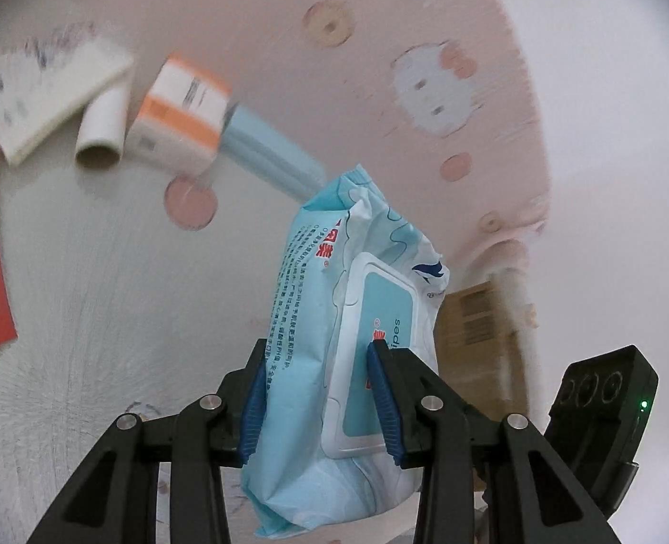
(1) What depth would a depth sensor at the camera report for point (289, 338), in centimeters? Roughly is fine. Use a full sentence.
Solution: In this image, the depth of point (289, 338) is roughly 10 centimeters.
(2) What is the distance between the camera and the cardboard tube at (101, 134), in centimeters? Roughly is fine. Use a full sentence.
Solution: The cardboard tube at (101, 134) sits 14 centimeters from the camera.
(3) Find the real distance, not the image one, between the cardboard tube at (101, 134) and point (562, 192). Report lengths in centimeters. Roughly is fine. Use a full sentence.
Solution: Between the cardboard tube at (101, 134) and point (562, 192), the distance is 96 centimeters.
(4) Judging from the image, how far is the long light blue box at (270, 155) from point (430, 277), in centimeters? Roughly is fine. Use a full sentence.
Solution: The vector from the long light blue box at (270, 155) to point (430, 277) has a length of 23 centimeters.
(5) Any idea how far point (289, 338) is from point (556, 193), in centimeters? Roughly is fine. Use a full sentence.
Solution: Point (289, 338) and point (556, 193) are 88 centimeters apart.
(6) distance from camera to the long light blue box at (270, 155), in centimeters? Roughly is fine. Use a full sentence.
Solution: The depth of the long light blue box at (270, 155) is 30 centimeters.
